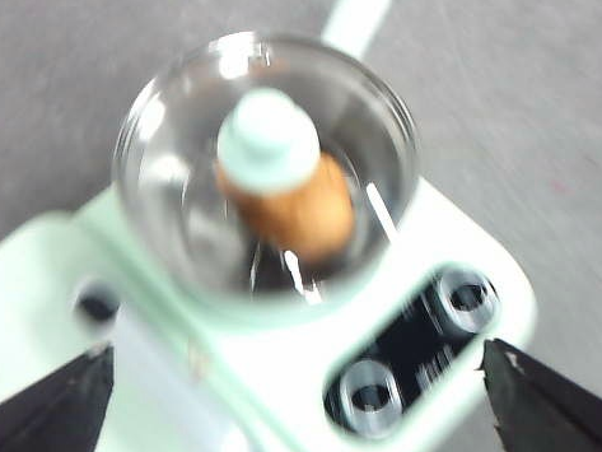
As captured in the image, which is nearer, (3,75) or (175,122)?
(175,122)

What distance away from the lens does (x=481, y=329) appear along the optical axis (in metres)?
0.355

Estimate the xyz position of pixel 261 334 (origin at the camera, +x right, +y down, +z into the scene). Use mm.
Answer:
(-24, 66, 355)

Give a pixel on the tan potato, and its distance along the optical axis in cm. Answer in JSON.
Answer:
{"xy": [303, 209], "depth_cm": 30.0}

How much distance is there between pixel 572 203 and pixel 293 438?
282 millimetres

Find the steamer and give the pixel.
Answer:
(189, 240)

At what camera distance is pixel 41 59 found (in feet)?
1.613

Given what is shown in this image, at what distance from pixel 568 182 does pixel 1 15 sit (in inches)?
19.60

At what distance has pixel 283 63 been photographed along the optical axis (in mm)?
321

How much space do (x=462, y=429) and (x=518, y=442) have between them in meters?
0.310

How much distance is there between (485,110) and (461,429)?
253 mm

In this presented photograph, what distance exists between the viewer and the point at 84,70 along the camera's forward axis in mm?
488

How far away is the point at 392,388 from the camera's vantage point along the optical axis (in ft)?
1.080

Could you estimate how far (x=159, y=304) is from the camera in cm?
34.6

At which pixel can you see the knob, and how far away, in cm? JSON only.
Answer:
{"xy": [265, 141], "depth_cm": 26.5}

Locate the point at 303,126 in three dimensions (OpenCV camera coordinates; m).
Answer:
(0.001, -0.048, 0.279)

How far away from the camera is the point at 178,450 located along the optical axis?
30.1cm

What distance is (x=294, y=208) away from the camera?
11.74 inches

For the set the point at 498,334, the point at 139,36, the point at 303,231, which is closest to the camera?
the point at 303,231

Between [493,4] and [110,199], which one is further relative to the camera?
[493,4]
